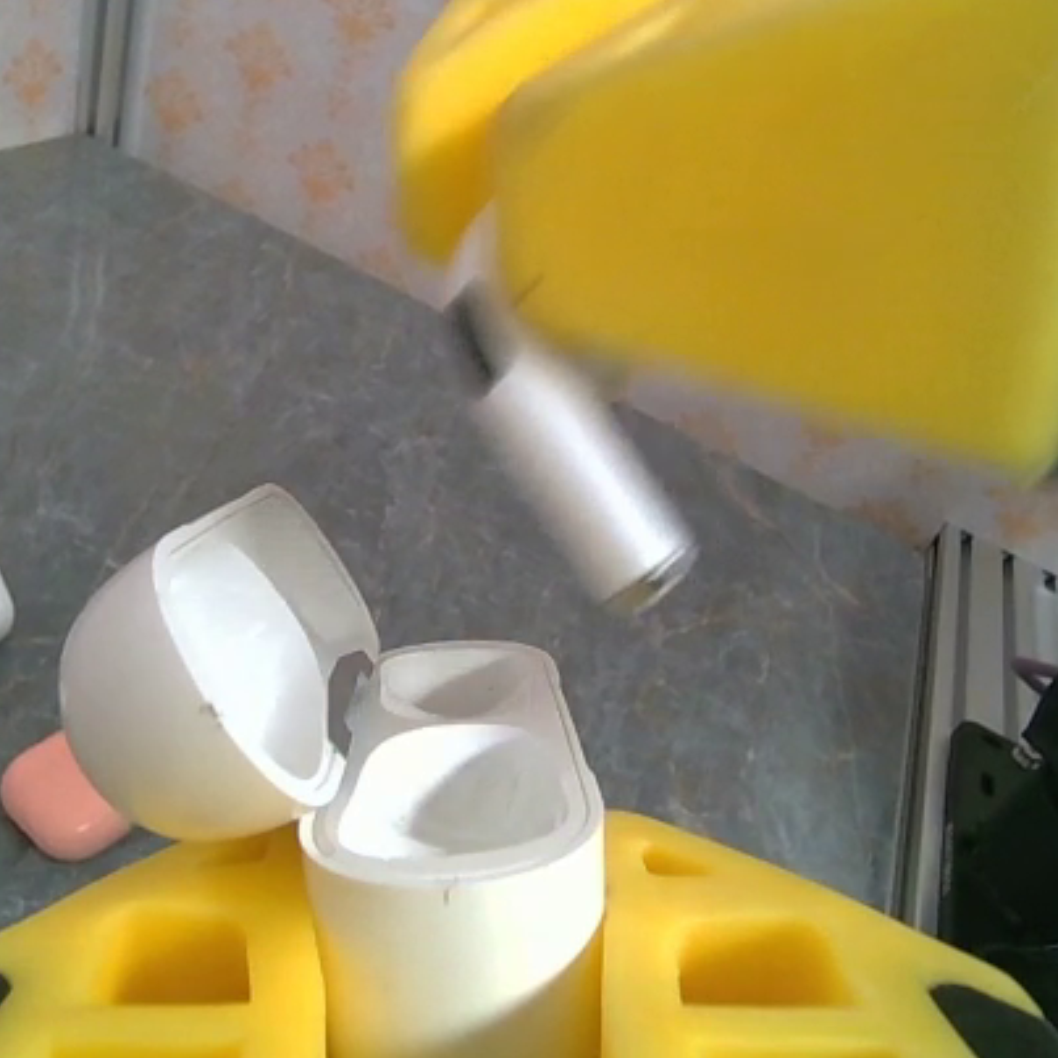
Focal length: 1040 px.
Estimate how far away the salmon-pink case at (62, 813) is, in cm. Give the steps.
Real size ≈ 4.3 cm
Edges: (20, 754), (92, 854)
Apparent size = √((92 - 20)² + (854 - 754)²) = 123 px
Depth = focal length · real size / apparent size = 1040 · 4.3 / 123 = 36.4 cm
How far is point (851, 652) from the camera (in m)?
0.567
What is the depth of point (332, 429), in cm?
59.1
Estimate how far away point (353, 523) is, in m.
0.529
